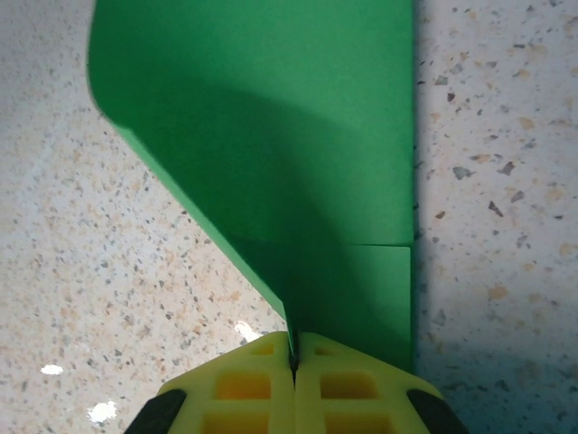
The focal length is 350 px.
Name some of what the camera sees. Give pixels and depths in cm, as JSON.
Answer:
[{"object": "green paper", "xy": [298, 163], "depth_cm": 10.5}]

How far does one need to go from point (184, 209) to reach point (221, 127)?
3.7 centimetres

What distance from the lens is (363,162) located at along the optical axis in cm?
9.6

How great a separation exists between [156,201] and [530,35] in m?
0.132

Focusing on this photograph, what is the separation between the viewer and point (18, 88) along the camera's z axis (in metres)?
0.233

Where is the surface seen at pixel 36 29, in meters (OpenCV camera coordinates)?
(-0.172, -0.129, 0.237)

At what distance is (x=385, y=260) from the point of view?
90mm

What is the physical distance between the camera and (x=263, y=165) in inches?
4.34

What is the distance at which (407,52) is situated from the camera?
0.322ft

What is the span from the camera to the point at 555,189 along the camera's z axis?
7.8 centimetres

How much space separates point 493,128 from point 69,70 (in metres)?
0.222

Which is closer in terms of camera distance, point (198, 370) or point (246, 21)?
point (198, 370)

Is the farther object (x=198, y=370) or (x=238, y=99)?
(x=238, y=99)

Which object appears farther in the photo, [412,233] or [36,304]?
[36,304]

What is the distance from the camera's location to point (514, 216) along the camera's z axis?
0.081 meters

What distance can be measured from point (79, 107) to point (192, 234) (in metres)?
0.118

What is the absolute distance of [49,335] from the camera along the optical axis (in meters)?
0.160

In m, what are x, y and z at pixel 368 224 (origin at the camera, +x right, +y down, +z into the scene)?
(0.021, 0.001, 0.093)
